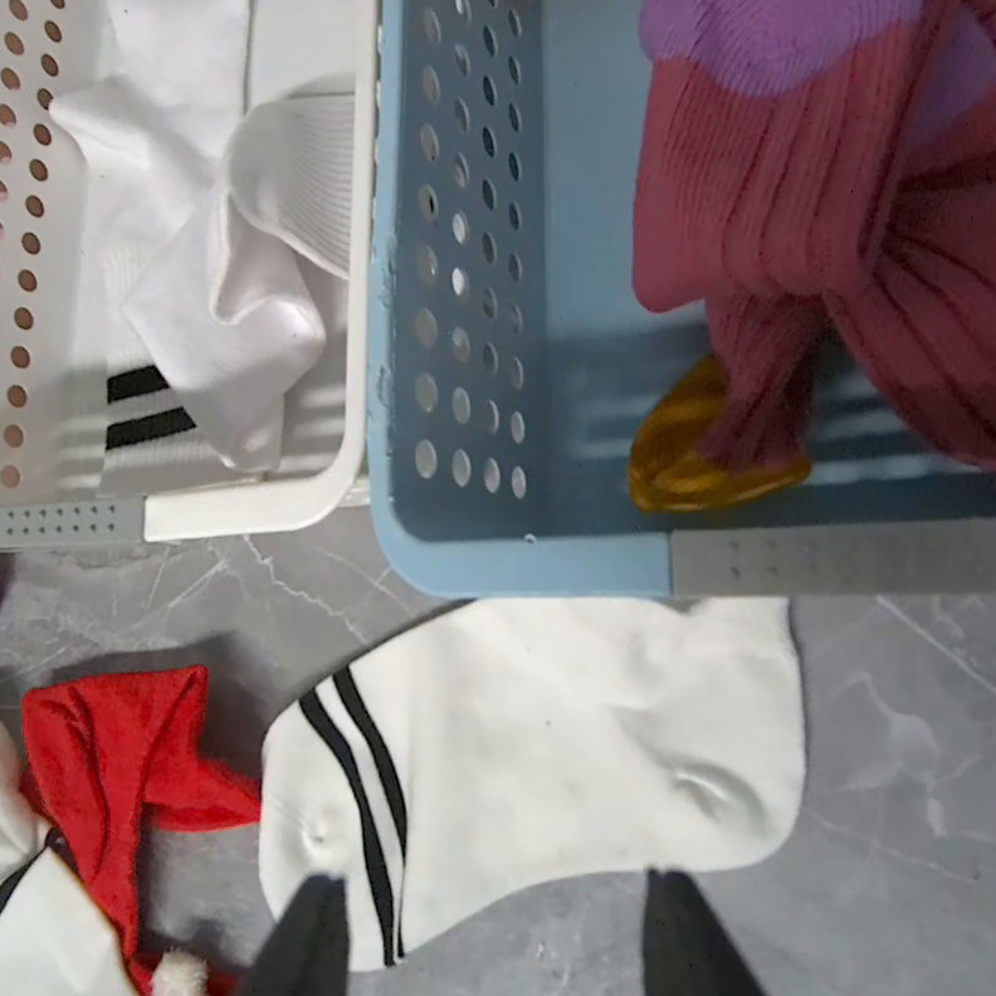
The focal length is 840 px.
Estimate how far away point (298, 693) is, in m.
0.287
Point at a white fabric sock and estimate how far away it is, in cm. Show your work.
Location: (552, 737)
Edges: (260, 832), (799, 680)
Span in the image = sqrt((799 - 260)^2 + (832 - 680)^2) = 560 px
Physical span: about 17.1 cm
Depth = focal length * physical span / span in the image = 840 * 17.1 / 560 = 25.7 cm
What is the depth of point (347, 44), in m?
0.318
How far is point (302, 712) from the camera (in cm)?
27.4
